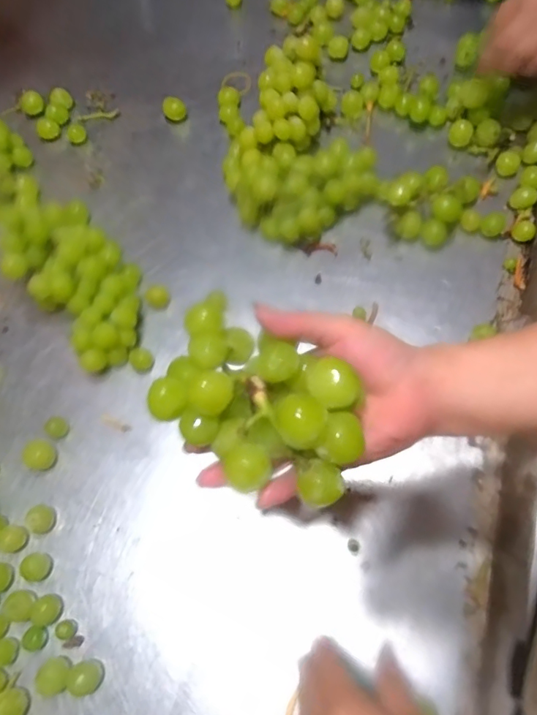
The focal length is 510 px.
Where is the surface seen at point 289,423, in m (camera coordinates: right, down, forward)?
(0.011, 0.034, 0.262)

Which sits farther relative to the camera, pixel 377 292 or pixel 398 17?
pixel 398 17

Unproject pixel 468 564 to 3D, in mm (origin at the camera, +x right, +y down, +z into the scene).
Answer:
(168, 174, 424)

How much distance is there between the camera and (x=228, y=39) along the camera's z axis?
68.9 centimetres

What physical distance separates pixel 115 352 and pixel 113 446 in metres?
0.094

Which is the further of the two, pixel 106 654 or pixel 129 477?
pixel 129 477

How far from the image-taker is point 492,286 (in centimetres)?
52.4

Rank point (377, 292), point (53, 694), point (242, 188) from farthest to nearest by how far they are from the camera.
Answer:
1. point (242, 188)
2. point (377, 292)
3. point (53, 694)

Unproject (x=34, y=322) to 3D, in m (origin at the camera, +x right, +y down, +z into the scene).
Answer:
(-0.264, -0.039, 0.568)

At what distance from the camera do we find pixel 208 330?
29.5 cm

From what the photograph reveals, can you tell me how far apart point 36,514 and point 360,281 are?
15.42 inches

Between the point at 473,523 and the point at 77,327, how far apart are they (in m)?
0.411

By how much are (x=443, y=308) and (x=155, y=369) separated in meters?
0.306

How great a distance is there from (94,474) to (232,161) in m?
0.391

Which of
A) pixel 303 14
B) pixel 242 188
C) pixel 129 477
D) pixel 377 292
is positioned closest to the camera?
pixel 129 477

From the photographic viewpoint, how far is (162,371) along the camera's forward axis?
523 mm

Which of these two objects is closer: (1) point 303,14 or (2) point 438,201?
(2) point 438,201

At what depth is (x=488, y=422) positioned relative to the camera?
0.293m

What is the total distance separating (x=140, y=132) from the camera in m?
0.644

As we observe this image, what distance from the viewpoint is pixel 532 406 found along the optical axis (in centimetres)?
29.1

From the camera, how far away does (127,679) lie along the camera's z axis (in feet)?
1.359

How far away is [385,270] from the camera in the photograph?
0.555 metres

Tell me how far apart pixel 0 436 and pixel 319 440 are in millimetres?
391
